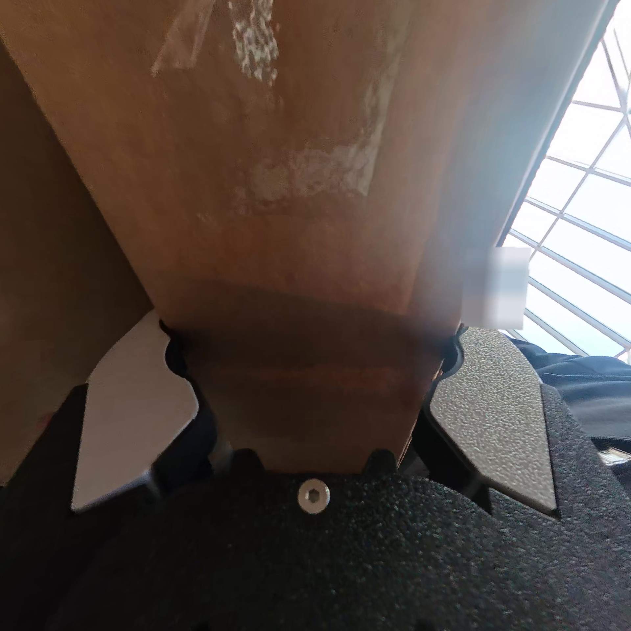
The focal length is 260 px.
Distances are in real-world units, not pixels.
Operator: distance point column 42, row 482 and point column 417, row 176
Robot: 10.5 centimetres.
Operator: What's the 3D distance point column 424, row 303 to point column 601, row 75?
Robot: 720.8 centimetres.
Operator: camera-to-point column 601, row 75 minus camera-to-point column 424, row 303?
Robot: 412.6 centimetres.
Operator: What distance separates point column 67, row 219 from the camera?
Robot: 11.0 centimetres.
